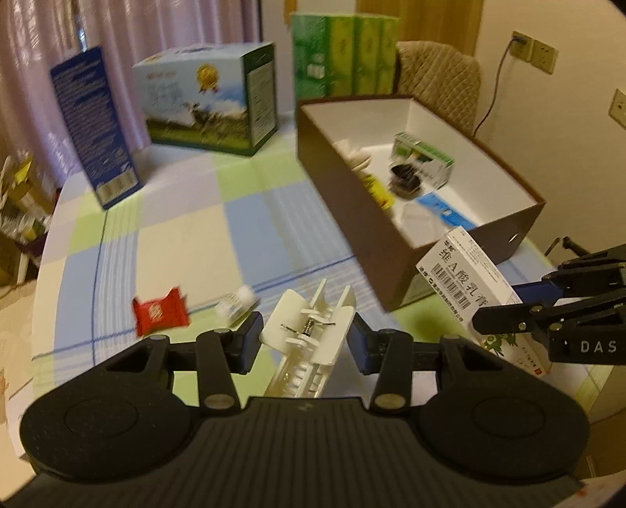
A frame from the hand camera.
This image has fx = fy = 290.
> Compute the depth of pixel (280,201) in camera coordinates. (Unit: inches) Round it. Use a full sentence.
The distance from the camera to pixel (280,201) is 18 inches.
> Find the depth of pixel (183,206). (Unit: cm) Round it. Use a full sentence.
The range from the camera to pixel (183,206) is 45 centimetres.
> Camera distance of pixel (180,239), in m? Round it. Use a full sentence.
From the lens, pixel (180,239) is about 0.40 metres away.
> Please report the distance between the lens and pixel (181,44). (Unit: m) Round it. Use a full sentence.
The camera sees pixel (181,44) at a depth of 1.04 metres.
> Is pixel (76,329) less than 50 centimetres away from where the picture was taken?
Yes.
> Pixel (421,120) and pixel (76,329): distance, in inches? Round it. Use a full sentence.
From pixel (421,120) to pixel (76,329) it is 27 inches.
